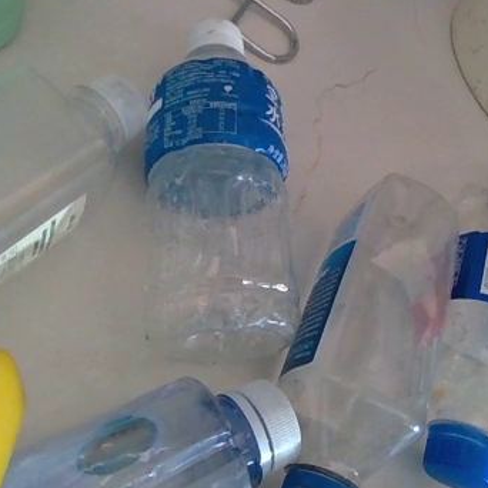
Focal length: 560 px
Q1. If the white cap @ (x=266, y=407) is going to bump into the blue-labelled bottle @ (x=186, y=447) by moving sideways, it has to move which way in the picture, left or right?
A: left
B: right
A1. A

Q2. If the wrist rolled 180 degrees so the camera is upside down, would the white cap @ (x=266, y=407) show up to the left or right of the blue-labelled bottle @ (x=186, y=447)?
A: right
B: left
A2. B

